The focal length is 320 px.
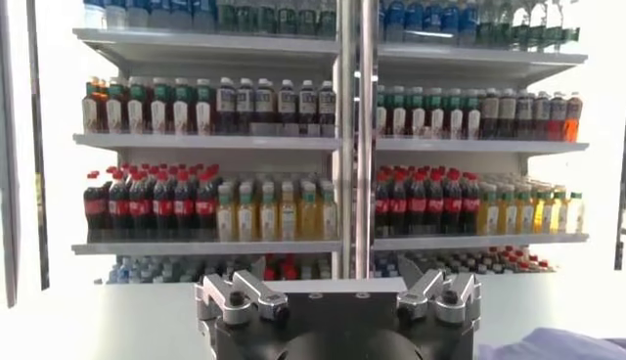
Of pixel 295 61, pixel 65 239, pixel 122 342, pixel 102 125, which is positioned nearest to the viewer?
pixel 122 342

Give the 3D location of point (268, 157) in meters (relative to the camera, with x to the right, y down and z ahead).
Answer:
(-0.214, -0.112, 1.448)

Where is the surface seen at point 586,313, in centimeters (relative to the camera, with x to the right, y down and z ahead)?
(43.8, 21.1, 51.6)

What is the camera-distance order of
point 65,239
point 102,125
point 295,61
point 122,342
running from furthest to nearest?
1. point 65,239
2. point 295,61
3. point 102,125
4. point 122,342

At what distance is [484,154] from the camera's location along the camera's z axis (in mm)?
1601

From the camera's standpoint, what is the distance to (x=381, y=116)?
1177 mm

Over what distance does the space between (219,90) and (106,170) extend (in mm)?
512

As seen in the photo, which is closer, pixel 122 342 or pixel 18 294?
pixel 122 342

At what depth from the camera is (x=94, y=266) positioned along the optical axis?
145.8 centimetres

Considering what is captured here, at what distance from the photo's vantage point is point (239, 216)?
3.675 ft

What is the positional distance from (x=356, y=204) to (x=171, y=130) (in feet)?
2.248

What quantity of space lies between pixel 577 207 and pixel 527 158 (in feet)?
1.377

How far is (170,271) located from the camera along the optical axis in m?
1.179

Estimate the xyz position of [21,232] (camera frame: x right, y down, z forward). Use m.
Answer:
(-1.517, 0.253, 1.635)

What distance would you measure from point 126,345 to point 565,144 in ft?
4.988

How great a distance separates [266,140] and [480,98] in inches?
33.00

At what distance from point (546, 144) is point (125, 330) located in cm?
143.3

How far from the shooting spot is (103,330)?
0.441 meters

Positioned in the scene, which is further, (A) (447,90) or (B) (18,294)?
(B) (18,294)

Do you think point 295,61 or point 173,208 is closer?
point 173,208

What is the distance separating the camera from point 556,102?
1.255 m

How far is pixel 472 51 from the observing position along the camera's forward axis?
3.985 feet

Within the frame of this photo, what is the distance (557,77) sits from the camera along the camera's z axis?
1512mm
